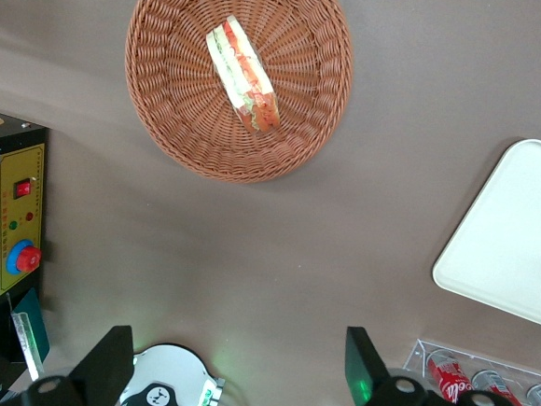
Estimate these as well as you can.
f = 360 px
Give me the depth of the spot at 351,37. -> That's 19.5 inches.
Is the gap between the camera and the spot at 407,283 smaller than 40 inches? -> Yes.
depth of the spot at 180,357 -> Maybe 26.2 inches.
The spot at 82,52 — depth? -> It's roughly 20.7 inches from the lens.
Given the spot at 196,25 and the spot at 183,315, return the one closer to the camera. -> the spot at 196,25
